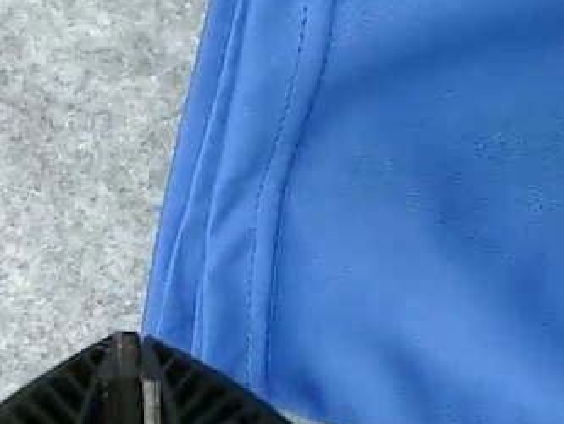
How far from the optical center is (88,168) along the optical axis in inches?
7.28

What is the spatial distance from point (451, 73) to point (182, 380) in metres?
0.105

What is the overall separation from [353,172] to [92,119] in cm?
6.3

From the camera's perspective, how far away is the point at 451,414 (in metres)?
0.202

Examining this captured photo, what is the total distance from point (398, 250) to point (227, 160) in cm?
4.8

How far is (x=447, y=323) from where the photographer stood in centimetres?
19.8

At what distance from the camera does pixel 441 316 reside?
0.198 meters

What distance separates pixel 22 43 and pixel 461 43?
101 mm

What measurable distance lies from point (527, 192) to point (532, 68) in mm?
29

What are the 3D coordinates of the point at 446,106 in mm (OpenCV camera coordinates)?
(37, -24, 186)

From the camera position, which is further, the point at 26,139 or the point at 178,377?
the point at 26,139

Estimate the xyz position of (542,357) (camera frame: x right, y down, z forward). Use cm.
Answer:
(6.3, 3.6, 20.2)

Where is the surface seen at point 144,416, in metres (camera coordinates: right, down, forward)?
(-0.021, 0.031, 0.116)

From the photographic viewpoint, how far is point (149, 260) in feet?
0.631

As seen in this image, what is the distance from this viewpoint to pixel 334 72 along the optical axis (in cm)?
18.0

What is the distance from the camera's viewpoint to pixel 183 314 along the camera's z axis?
0.613ft

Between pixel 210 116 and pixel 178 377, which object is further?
pixel 210 116

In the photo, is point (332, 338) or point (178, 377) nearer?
point (178, 377)

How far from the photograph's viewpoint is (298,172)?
0.184 meters

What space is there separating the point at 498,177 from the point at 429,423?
0.209 ft

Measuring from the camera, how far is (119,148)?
184mm
